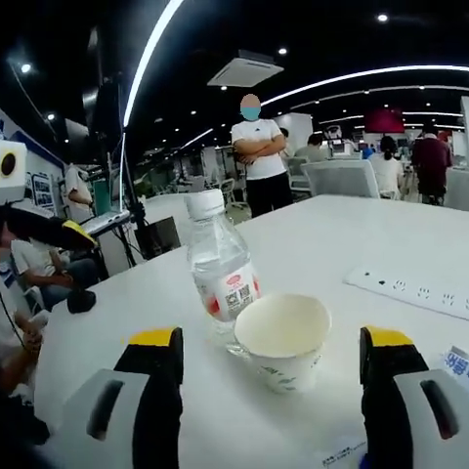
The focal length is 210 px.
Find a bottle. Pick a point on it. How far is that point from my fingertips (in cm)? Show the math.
Where the fingertips would meet: at (283, 322), depth ≈ 12.8 cm
Bottle: at (220, 259), depth ≈ 17.6 cm
Forward = object depth - fingertip depth = 17.6 - 12.8 = 4.8 cm
Right of the fingertips ≈ -5.1 cm
Down from the fingertips ≈ -3.7 cm
Total distance = √(forward² + right² + down²) = √(4.8² + (-5.1)² + (-3.7)²) = 7.9 cm
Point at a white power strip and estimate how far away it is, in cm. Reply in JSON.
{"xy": [402, 287], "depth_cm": 26.9}
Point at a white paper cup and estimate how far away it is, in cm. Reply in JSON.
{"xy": [282, 329], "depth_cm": 15.0}
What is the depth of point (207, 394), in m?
0.164
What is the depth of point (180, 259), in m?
0.505
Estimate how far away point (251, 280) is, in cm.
19.7
